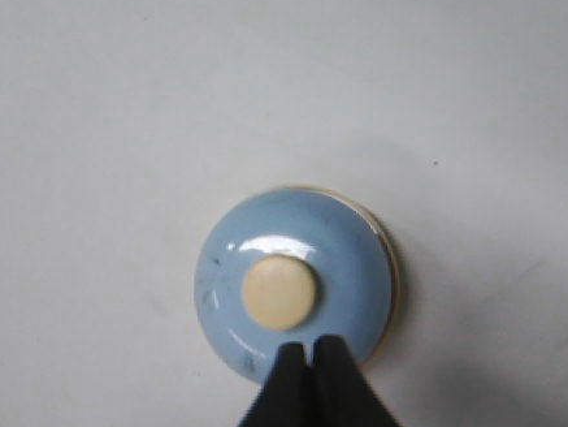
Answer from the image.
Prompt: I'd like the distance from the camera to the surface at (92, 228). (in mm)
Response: 225

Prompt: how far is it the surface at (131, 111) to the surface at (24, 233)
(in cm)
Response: 5.7

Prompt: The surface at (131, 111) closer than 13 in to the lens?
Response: Yep

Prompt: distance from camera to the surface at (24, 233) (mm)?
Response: 228

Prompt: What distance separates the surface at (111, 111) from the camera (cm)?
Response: 22.9

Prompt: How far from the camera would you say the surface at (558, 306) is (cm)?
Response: 20.5

